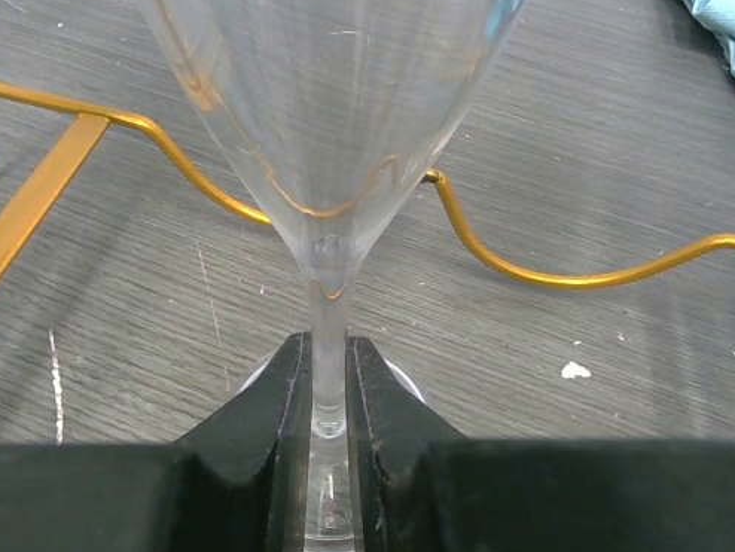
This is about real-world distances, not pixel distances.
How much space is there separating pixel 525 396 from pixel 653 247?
10.4 cm

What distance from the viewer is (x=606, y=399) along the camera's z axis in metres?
0.207

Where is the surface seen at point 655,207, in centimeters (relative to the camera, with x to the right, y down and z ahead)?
(13.3, -3.2, 27.6)

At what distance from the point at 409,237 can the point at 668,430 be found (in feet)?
0.382

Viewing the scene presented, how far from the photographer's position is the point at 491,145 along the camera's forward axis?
289 millimetres

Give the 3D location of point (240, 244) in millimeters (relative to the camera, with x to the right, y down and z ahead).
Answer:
(-50, -12, 228)

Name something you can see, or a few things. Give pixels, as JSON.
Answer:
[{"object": "clear wine glass", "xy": [329, 64]}]

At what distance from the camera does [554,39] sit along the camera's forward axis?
1.193ft

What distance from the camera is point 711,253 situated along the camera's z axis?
261mm

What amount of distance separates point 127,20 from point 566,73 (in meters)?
0.250

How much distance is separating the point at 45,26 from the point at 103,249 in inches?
6.63

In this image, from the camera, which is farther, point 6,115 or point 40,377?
point 6,115

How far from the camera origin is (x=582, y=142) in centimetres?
30.0

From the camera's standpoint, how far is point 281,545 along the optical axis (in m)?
0.075

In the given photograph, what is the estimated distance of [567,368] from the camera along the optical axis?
8.39 inches

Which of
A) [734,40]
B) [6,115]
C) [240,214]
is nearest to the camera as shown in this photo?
[240,214]

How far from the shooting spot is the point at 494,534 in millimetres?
31

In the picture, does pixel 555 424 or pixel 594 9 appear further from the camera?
pixel 594 9
